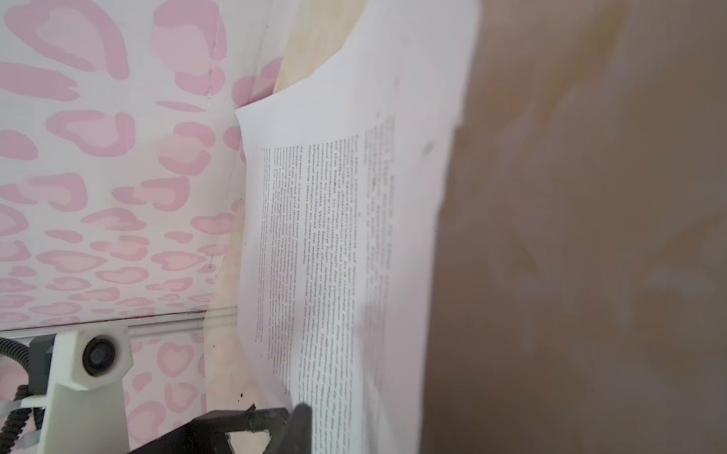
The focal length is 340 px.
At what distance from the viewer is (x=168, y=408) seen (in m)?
0.667

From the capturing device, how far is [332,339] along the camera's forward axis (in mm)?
153

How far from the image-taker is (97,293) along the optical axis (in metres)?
0.532

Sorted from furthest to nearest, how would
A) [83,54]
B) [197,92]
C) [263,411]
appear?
[197,92]
[83,54]
[263,411]

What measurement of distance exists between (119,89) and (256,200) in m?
0.128

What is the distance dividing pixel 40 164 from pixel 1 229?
0.136 meters

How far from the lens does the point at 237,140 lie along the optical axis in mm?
316

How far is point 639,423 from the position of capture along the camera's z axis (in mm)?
56

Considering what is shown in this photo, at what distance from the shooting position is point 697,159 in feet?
0.167

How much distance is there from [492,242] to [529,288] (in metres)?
0.012

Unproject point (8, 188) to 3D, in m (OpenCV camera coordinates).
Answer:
(-0.339, -0.034, 0.299)

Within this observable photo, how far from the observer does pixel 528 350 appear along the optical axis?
72 millimetres

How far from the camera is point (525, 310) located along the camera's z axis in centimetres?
7.2

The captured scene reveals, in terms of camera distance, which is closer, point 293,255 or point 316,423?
point 316,423

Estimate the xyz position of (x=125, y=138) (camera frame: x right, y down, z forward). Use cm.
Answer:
(-20.8, -7.3, 28.2)

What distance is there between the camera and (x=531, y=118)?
0.071 m

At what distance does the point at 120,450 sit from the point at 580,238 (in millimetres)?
257

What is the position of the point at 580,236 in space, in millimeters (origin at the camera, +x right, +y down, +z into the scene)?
(38, 2, 64)

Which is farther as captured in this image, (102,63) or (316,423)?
(102,63)

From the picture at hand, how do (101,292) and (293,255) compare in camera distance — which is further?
(101,292)

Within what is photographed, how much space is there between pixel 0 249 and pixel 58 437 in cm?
35.4

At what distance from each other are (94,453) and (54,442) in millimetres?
24

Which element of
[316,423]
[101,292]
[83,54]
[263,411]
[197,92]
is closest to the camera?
[316,423]
